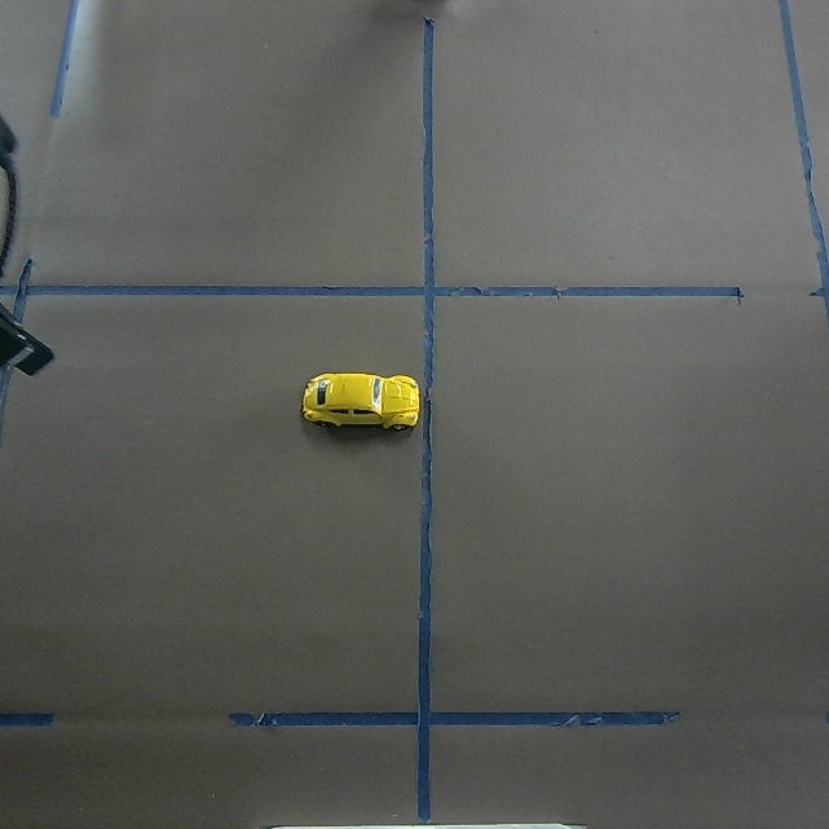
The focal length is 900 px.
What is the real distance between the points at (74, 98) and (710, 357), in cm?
72.3
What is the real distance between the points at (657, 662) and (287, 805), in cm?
32.9
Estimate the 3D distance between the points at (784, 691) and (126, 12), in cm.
96.8
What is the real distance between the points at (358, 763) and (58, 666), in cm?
26.8
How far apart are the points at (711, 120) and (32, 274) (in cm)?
72.3
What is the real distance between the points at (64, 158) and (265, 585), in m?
0.503
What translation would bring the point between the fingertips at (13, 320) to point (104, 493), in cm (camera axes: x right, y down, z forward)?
-0.8, 14.2, 18.7
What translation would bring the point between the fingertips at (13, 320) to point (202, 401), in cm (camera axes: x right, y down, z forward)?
7.3, 5.8, 21.9
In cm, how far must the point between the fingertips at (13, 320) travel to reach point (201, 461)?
24.1
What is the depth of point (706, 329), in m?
0.890
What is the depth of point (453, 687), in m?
0.764
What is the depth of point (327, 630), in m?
0.785
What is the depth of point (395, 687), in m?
0.766
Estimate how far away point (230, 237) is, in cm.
92.1
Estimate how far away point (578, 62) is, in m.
1.003
